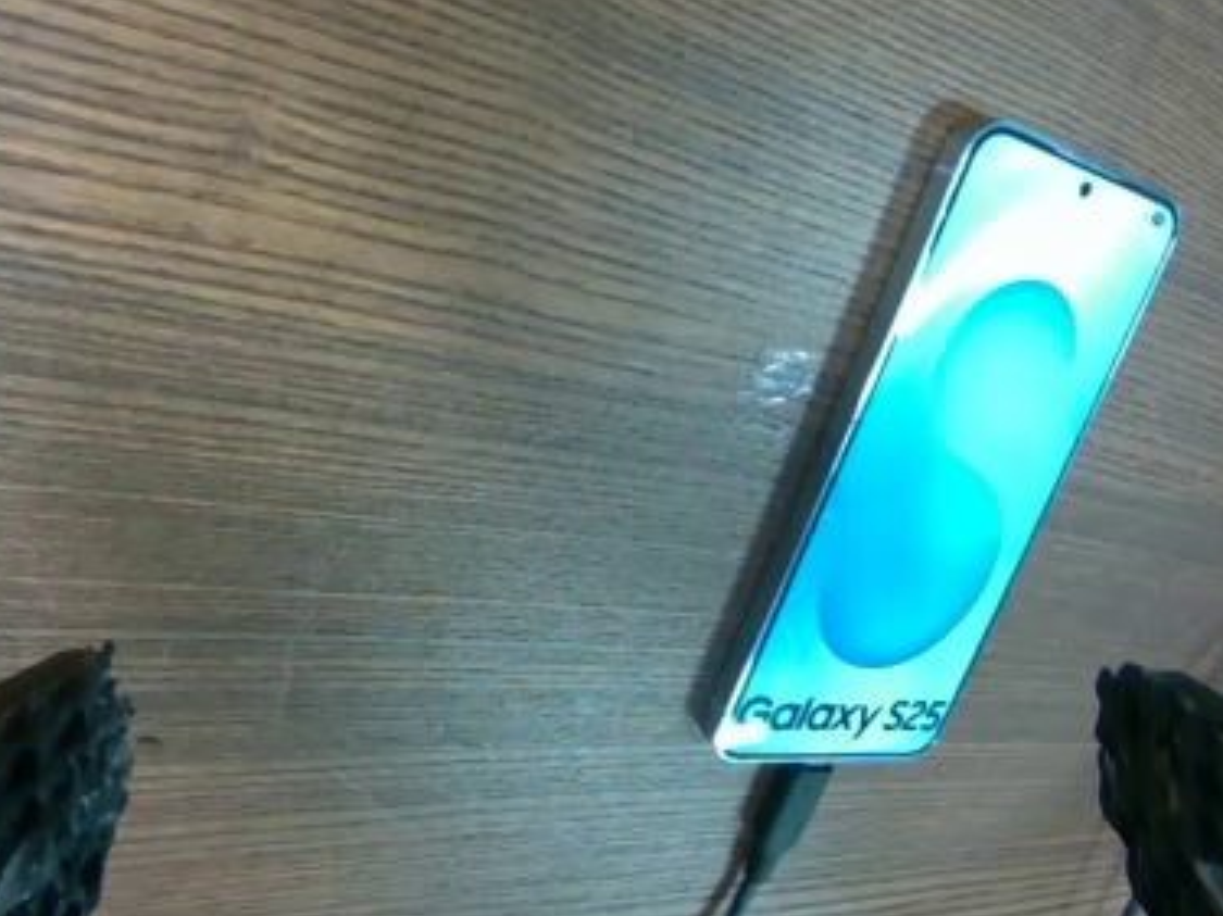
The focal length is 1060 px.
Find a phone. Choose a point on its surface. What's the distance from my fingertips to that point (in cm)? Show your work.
Where the fingertips would meet: pixel (625, 716), depth ≈ 9.5 cm
Phone: pixel (1041, 239), depth ≈ 21.7 cm
Forward = object depth - fingertip depth = 21.7 - 9.5 = 12.2 cm
Right of the fingertips ≈ 8.4 cm
Down from the fingertips ≈ -5.5 cm
Straight-line distance = sqrt(forward^2 + right^2 + down^2) = sqrt(12.2^2 + 8.4^2 + (-5.5)^2) = 15.8 cm
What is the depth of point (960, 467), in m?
0.230
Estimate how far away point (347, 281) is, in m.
0.162
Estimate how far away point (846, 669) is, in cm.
23.6
